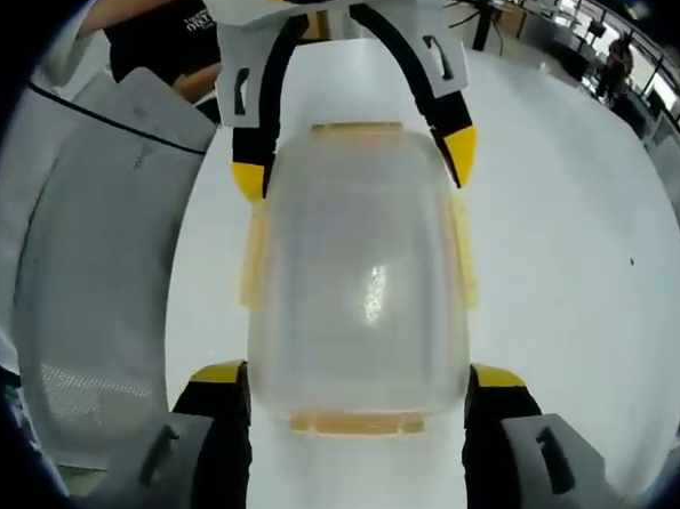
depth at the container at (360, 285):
18.4 cm
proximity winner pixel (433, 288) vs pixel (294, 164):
pixel (433, 288)
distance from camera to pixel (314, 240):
19.7 cm
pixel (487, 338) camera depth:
15.6 cm
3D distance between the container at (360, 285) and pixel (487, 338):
11.1 cm
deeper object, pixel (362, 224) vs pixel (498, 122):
pixel (498, 122)
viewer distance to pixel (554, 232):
17.7 cm
